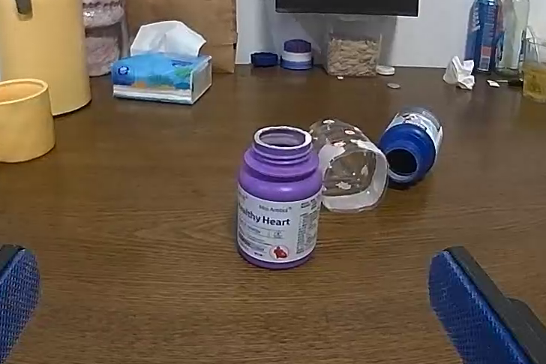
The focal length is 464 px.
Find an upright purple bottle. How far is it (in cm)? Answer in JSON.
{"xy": [279, 196], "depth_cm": 31.6}
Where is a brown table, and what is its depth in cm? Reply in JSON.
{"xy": [161, 335], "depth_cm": 27.5}
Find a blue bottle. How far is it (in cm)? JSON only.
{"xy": [412, 145], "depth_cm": 43.2}
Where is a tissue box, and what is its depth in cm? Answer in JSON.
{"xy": [162, 74], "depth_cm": 67.5}
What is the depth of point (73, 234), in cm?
37.9
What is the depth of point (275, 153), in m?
0.317
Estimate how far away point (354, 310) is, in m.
0.295
